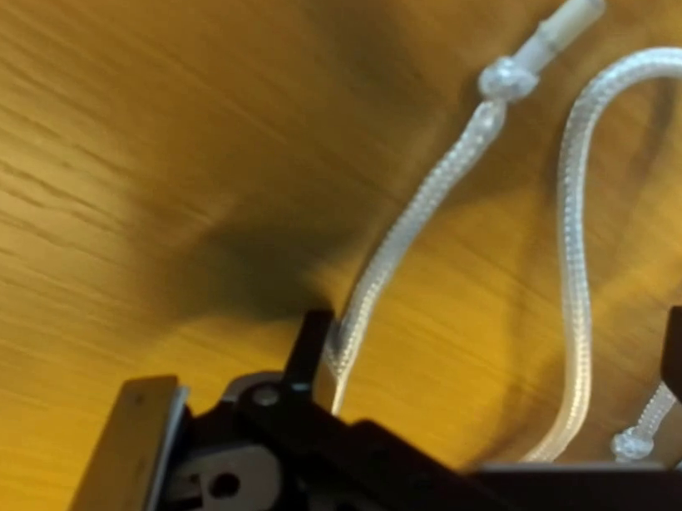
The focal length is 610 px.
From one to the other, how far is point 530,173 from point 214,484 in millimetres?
97

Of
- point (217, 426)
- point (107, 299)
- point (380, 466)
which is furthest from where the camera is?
point (107, 299)

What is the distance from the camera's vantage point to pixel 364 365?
0.533ft

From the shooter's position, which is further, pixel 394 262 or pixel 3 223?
pixel 394 262

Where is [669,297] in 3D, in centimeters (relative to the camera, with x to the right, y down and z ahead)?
(10.1, 1.3, 18.0)

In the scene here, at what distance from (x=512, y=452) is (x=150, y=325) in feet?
0.418

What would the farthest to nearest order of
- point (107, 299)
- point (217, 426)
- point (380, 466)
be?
1. point (107, 299)
2. point (217, 426)
3. point (380, 466)

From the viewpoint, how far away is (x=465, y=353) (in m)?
0.170

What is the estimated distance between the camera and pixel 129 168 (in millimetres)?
121

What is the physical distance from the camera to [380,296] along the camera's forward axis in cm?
15.2

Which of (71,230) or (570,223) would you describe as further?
(570,223)

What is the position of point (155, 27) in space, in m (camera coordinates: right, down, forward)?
(-0.032, -0.040, 0.110)

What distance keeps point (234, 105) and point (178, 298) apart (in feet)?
0.149

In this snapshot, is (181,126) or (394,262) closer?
(181,126)

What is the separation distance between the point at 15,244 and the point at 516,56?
0.352 feet

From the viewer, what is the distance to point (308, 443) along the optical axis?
9.6 cm

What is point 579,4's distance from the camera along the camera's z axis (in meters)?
0.123

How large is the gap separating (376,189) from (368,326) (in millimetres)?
39

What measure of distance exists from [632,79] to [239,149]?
0.088 metres

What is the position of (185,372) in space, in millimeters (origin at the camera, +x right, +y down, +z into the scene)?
(-37, 28, 149)

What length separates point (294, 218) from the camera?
0.441 ft

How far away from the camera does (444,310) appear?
0.159 m

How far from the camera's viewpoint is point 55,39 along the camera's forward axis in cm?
10.8
